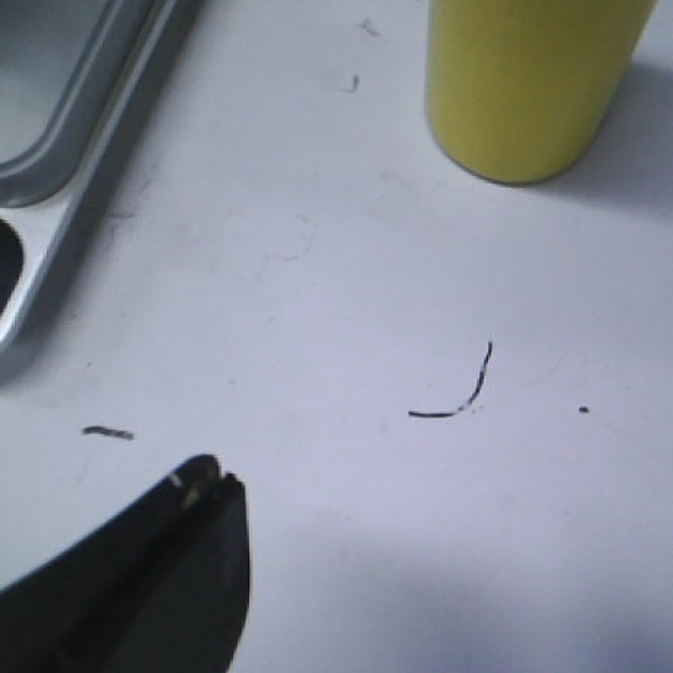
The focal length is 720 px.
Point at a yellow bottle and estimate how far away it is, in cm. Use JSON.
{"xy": [531, 46], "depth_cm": 18.4}
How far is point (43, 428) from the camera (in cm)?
22.0
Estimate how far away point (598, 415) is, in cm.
23.2
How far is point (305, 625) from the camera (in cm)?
20.7
